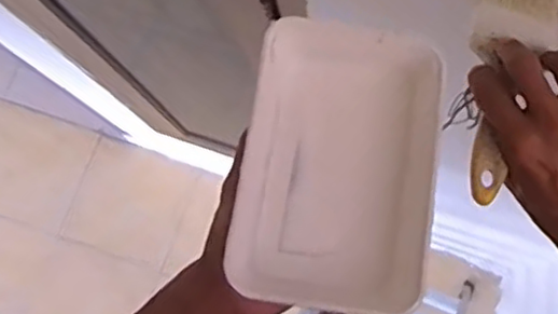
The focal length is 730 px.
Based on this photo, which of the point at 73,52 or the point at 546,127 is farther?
the point at 73,52

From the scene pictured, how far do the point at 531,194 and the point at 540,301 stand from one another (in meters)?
1.51

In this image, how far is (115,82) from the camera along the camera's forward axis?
1.73 metres

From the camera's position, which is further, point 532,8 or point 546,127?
point 532,8

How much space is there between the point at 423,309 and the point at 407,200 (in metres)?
1.83

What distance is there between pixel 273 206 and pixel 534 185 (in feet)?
0.54

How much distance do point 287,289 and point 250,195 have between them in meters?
0.06

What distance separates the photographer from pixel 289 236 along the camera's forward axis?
0.46m

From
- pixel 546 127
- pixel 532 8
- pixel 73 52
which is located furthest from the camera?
pixel 73 52

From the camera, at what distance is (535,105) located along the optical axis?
43.6 cm

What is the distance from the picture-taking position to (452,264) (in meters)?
2.48

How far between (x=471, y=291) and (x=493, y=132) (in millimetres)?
2119

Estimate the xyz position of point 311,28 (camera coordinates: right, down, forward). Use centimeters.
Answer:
(2.1, -8.2, 45.8)

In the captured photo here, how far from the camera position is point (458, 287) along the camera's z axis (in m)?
2.44

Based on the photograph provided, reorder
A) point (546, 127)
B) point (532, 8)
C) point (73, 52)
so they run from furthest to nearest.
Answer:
point (73, 52) > point (532, 8) > point (546, 127)

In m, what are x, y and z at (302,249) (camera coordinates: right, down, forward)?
(0.015, 0.057, 0.455)

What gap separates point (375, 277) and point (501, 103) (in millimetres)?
138

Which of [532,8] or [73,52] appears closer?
[532,8]

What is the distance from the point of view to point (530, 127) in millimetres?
435

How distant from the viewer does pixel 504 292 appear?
2.45 metres

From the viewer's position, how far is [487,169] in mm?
447

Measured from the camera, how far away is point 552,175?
42.9 centimetres

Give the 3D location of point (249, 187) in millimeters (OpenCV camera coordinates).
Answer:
(-16, 17, 425)
